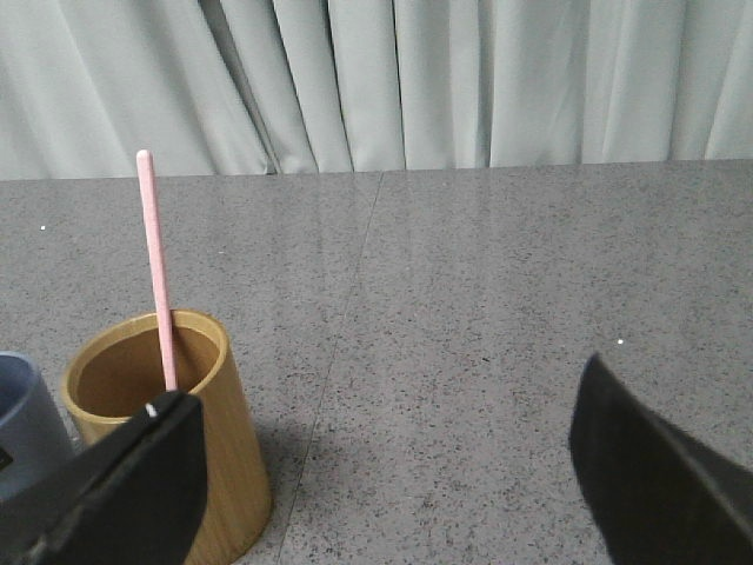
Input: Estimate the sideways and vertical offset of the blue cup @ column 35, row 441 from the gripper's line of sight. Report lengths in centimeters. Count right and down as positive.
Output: -18.9, 13.1
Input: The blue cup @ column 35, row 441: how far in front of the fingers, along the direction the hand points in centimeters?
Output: 16.8
